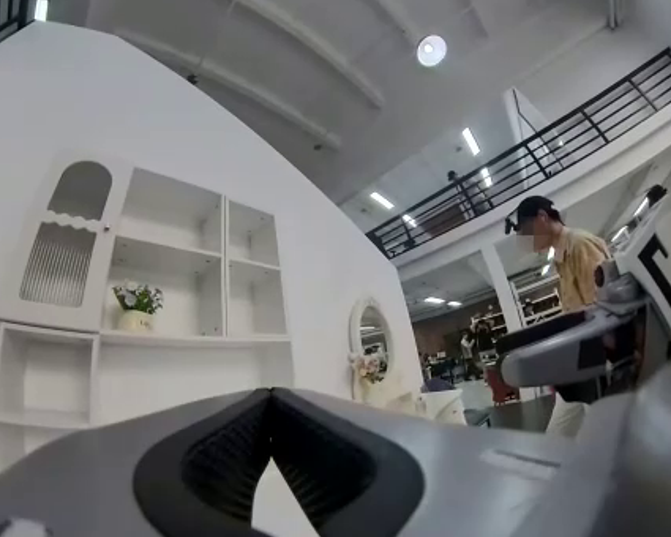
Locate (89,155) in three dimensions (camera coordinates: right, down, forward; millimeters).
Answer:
(-823, -419, 501)

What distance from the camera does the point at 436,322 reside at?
845.1 cm

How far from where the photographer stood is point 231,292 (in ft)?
3.46

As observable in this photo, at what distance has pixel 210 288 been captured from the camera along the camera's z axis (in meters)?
0.83

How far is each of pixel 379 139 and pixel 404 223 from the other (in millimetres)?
2245

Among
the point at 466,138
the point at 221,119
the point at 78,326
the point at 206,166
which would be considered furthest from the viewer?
the point at 466,138

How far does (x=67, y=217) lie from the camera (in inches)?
15.96

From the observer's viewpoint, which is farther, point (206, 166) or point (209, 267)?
point (206, 166)

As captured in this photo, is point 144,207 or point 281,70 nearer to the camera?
point 144,207

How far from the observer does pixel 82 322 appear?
0.38 meters

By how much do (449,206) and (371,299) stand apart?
3.95m

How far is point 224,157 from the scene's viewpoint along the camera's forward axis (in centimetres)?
138.4

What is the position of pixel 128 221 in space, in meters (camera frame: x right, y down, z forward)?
(-0.865, -0.213, 0.761)

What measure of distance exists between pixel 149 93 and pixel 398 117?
5.53 m

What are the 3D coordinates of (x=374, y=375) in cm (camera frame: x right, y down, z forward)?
(26.1, 64.7, 142.1)

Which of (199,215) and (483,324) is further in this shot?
(483,324)

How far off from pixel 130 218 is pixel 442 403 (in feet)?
6.99

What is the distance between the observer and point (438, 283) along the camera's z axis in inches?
254.44

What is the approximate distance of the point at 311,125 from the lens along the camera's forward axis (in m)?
4.99

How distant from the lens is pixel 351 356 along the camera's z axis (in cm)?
155.8

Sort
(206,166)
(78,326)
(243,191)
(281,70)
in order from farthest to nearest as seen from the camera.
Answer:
(281,70), (243,191), (206,166), (78,326)

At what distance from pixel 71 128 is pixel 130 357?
117.6cm

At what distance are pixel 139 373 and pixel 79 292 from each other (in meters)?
0.40
